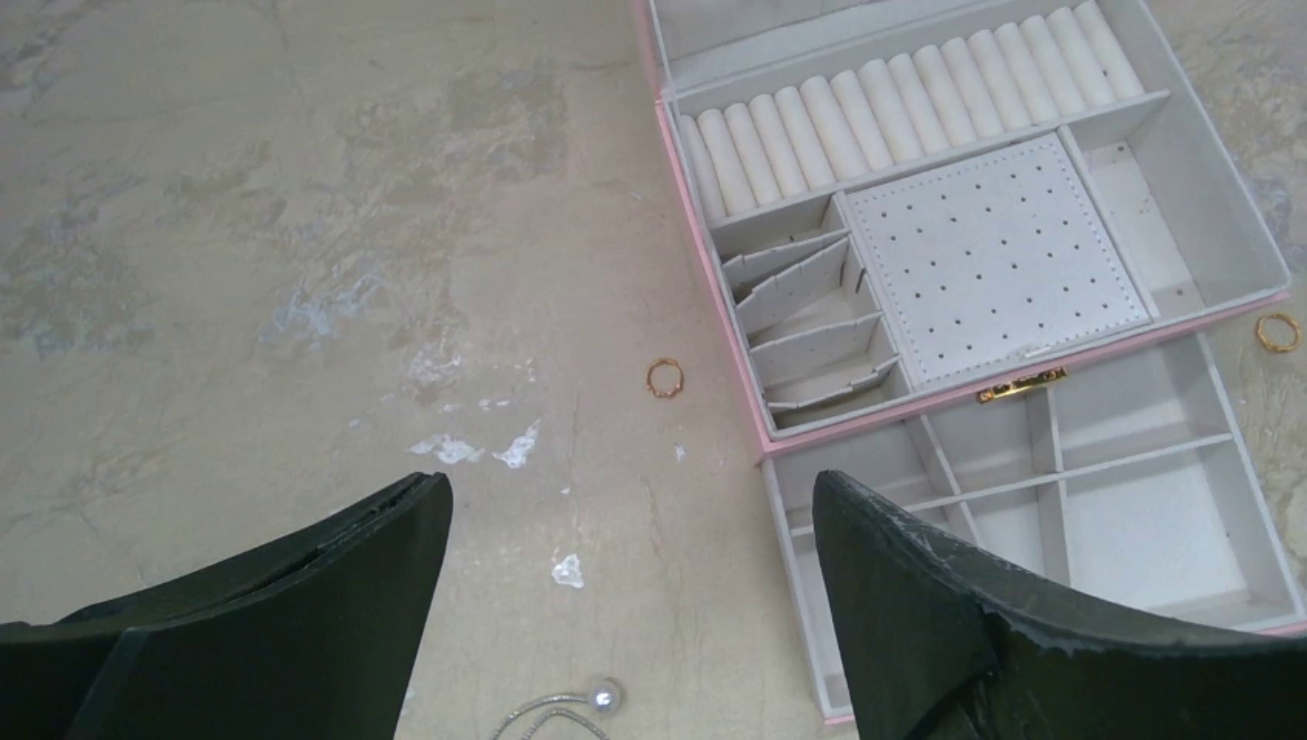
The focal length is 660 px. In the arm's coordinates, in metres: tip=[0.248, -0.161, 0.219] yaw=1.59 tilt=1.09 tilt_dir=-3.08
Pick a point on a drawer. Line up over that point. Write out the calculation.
Drawer: at (1087, 474)
Spot straight below the gripper: (676, 524)
Error right in the image ≈ 0.206 m
Error up in the image ≈ 0.024 m
Image right, in the arm's axes = (cos(yaw), sin(yaw)) = (cos(1.59), sin(1.59)) = (-0.019, 1.000)
Image up, in the arm's axes = (-sin(yaw), cos(yaw)) = (-1.000, -0.019)
Move = error right × image right + error up × image up = 0.206 × (-0.019, 1.000) + 0.024 × (-1.000, -0.019) = (-0.028, 0.206) m
Target = tip + move = (0.248, -0.161) + (-0.028, 0.206) = (0.220, 0.045) m
Length of the move = √((-0.028)² + 0.206²) = 0.208 m
Already lined up (within 0.02 m)? 0.208 ≥ 0.02, so no
